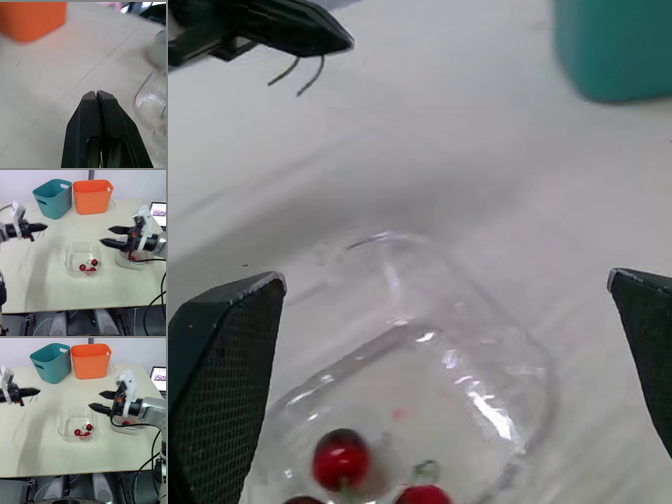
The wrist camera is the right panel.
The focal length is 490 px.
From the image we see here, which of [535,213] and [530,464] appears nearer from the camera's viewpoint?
[530,464]

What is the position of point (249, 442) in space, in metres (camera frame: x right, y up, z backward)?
(-0.028, -0.032, -0.079)

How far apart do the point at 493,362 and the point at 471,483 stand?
2.89 inches

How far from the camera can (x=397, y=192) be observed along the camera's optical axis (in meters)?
0.432

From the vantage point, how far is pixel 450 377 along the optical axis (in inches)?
11.73

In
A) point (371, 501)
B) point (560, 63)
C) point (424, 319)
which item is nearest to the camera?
point (371, 501)

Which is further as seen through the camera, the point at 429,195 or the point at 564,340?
the point at 429,195

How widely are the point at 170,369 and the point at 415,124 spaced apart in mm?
474

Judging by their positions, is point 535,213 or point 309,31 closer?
point 309,31

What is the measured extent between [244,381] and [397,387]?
0.231 metres

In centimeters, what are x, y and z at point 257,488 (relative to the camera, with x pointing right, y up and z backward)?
(-9.0, -13.1, -26.4)

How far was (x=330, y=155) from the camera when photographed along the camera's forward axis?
488 millimetres

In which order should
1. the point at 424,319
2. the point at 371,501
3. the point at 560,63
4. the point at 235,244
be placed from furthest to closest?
1. the point at 560,63
2. the point at 235,244
3. the point at 424,319
4. the point at 371,501

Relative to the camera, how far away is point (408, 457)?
0.874ft

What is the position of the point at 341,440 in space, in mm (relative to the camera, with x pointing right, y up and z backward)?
(-41, -98, -249)

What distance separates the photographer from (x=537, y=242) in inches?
14.50

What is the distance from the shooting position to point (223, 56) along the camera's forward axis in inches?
12.20

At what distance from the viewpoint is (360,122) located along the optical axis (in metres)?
0.529

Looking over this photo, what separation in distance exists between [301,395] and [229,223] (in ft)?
0.654

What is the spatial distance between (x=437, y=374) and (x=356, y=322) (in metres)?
0.071

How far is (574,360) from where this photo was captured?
0.962 ft

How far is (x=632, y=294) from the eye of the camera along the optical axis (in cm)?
9.4

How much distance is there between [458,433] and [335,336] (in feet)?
0.355
